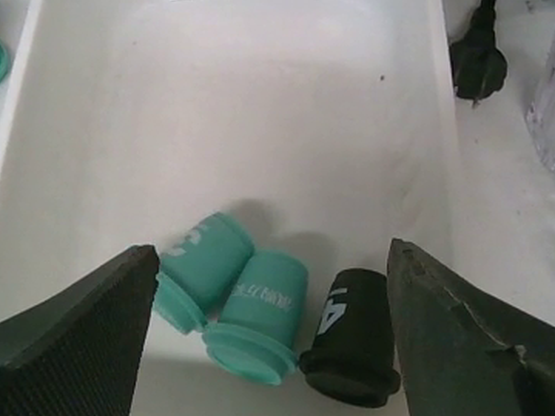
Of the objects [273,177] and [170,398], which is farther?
[273,177]

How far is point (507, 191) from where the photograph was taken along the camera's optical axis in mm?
264

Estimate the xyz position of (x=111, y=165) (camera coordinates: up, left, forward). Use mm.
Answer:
(20, 76, 278)

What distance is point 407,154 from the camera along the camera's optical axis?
0.260 metres

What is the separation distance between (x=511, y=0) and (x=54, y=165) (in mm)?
233

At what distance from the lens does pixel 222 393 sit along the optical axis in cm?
23.9

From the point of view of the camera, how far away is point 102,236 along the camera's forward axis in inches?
10.47

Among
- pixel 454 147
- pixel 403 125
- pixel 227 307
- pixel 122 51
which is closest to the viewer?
pixel 454 147

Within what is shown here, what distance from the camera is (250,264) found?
23.2cm

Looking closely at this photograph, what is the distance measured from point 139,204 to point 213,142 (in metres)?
0.044

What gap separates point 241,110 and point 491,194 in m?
0.119

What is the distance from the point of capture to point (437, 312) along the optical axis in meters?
0.104

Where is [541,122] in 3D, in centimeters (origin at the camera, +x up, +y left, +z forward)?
(3.7, -11.3, 25.9)

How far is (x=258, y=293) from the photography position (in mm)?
222

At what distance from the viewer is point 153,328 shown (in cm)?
25.0

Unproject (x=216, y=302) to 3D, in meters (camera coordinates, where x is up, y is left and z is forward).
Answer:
(-0.036, 0.023, 0.231)

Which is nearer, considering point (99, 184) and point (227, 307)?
point (227, 307)

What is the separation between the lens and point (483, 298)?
0.343 feet

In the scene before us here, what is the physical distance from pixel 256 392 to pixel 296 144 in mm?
109

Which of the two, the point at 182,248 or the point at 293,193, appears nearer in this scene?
the point at 182,248

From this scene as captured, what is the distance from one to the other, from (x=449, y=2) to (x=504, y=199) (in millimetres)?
106

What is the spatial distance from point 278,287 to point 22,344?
142mm

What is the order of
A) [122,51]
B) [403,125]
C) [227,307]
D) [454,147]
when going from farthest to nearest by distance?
[122,51] > [403,125] > [227,307] > [454,147]
